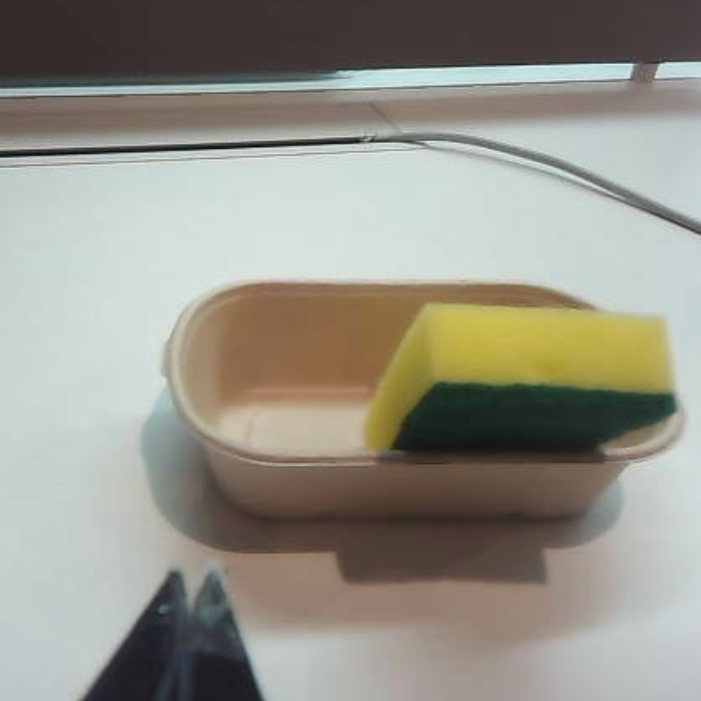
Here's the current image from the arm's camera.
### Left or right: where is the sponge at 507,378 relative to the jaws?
right

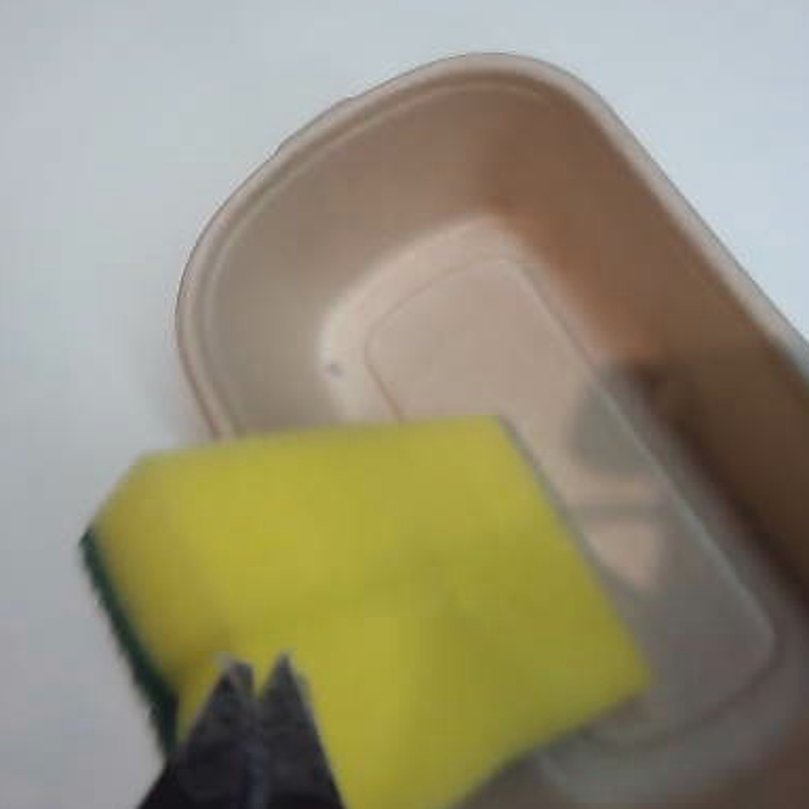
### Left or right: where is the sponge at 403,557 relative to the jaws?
right

